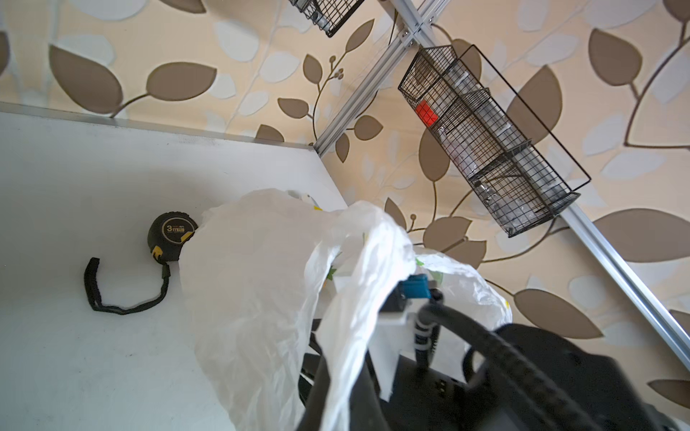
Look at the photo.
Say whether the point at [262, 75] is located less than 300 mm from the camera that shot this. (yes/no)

no

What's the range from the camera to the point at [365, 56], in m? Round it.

0.61 m

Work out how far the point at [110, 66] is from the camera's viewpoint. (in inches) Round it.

14 in

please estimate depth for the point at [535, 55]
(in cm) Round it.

49 cm

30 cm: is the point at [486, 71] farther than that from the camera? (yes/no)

yes

